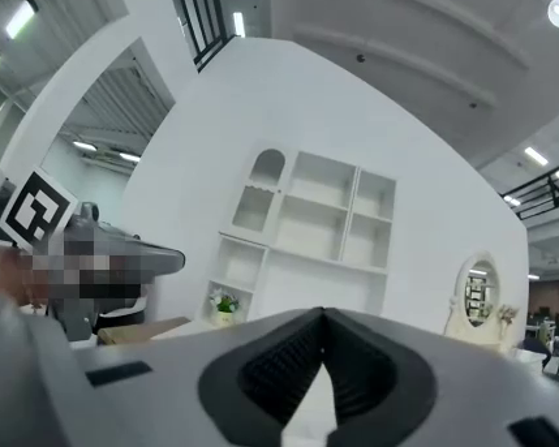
Camera distance of the spot at 348,289? Tell me briefly. The depth of the spot at 348,289 is 4.0 feet.
How far into the scene is the spot at 220,159, counting from the camera? Answer in a sentence. In camera coordinates, the spot at 220,159 has a depth of 4.9 feet.
Camera-to-spot at 378,60 range? Answer in a sentence. The spot at 378,60 has a depth from the camera of 10.9 feet.
Less than 10 feet from the camera: is that where the spot at 211,179 is? Answer yes or no. yes
Tell me: the spot at 314,214 or the spot at 244,81, which is nearer the camera? Answer in a sentence. The spot at 314,214 and the spot at 244,81 differ in depth, and the closer of them is the spot at 314,214.
Find the distance between the spot at 189,102 and the spot at 211,179. Answer in a sentence. The real-world distance between the spot at 189,102 and the spot at 211,179 is approximately 3.1 feet.
Please give distance of the spot at 244,81 from the spot at 314,214. Answer in a sentence. The actual distance between the spot at 244,81 and the spot at 314,214 is close to 5.0 feet.
